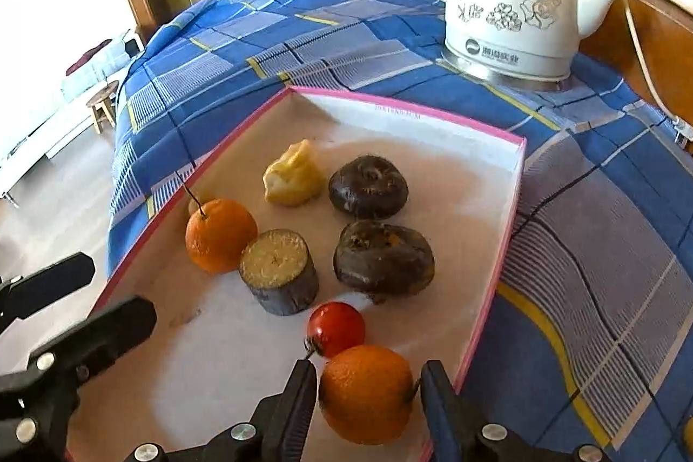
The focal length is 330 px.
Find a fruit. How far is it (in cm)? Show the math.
Position in the image: (337, 326)
Endpoints: (305, 340), (361, 315)
Size in the image = √((361 - 305)² + (340 - 315)²) = 61 px
Actual size ≈ 2.7 cm
Depth = focal length · actual size / size in the image = 330 · 2.7 / 61 = 14.6 cm
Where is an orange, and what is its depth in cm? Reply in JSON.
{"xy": [367, 384], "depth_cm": 11.3}
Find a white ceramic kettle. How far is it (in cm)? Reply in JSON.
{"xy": [520, 13], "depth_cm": 20.1}
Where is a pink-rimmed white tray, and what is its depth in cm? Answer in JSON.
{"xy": [217, 352], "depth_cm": 15.9}
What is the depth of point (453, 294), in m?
0.17
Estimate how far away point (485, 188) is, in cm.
19.7
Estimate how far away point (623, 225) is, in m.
0.18
